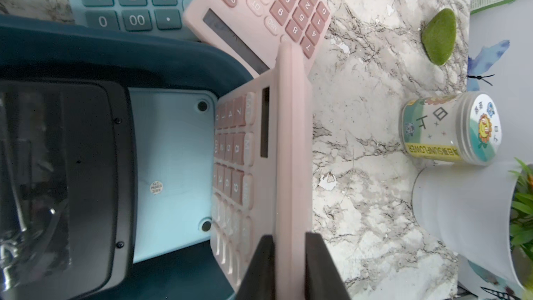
Q: Suppose a depth sensor's output is colored so far things are bright and near things are dark. Which of the face-down blue calculator at [171, 162] or the face-down black calculator at [38, 179] shows up brighter?
A: The face-down blue calculator
Q: If I drag the face-down blue calculator at [171, 162] straight toward the face-down black calculator at [38, 179], which way does it move in the image, right or left?
A: Left
Q: Would the face-down black calculator at [38, 179] need a longer hook than the face-down blue calculator at [171, 162] to pull it in to the camera?
A: No
Q: With sorted(objs, key=lambda o: -o.x), would the face-down blue calculator at [171, 162] appear after or before a detection at the image's centre column?
A: After
